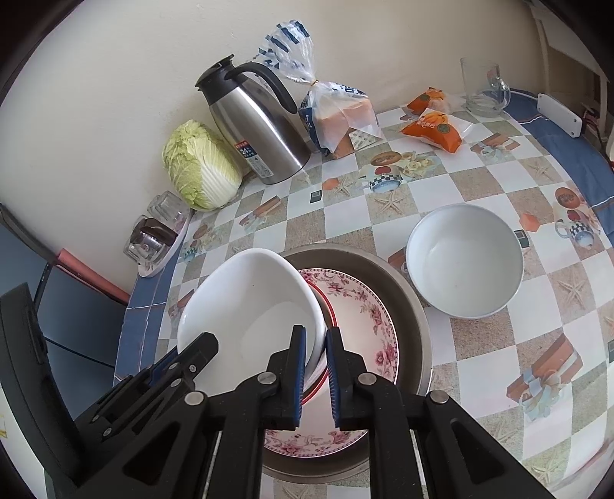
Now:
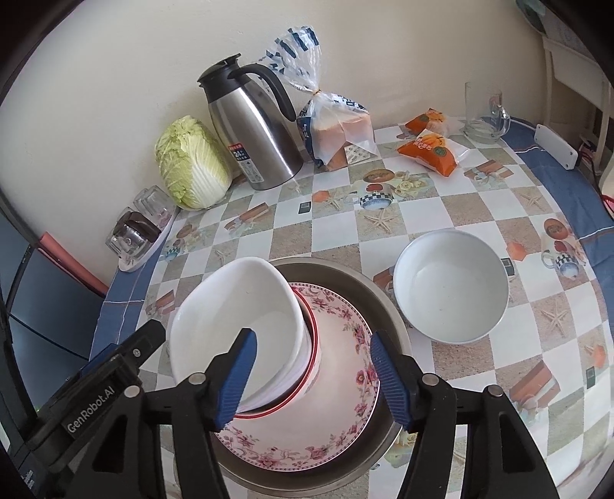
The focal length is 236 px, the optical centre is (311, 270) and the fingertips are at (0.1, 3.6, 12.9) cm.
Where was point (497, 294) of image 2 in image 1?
[511, 266]
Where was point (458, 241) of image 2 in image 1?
[469, 215]
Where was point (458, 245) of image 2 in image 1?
[468, 219]
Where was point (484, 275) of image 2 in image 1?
[496, 247]
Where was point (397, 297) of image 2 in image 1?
[412, 276]
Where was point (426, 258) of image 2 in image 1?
[437, 235]
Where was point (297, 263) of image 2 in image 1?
[310, 250]
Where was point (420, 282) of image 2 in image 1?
[433, 259]
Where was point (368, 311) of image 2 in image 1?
[384, 292]
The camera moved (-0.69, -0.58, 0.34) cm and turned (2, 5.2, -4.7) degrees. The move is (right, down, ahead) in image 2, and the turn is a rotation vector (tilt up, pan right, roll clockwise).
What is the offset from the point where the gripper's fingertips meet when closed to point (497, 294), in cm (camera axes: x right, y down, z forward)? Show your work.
In image 1: (511, 266)
Lens distortion: too large to triangulate
Depth by eye ≈ 16.5 cm
Right of the camera ≈ 17.0 cm
Down from the camera ≈ 2.1 cm
From the fingertips = (right, down, depth) − fingertips = (17.0, 2.1, 16.5) − (0.1, 3.6, 12.9) = (16.9, -1.5, 3.6) cm
Is that point where the fingertips would close? no
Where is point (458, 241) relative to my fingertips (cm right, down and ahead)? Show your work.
In image 1: (469, 215)
Lens distortion: too large to triangulate
Depth by eye ≈ 20.3 cm
Right of the camera ≈ 14.8 cm
Down from the camera ≈ -2.9 cm
From the fingertips = (right, down, depth) − fingertips = (14.8, -2.9, 20.3) − (0.1, 3.6, 12.9) = (14.7, -6.5, 7.4) cm
Is that point where the fingertips would close? no
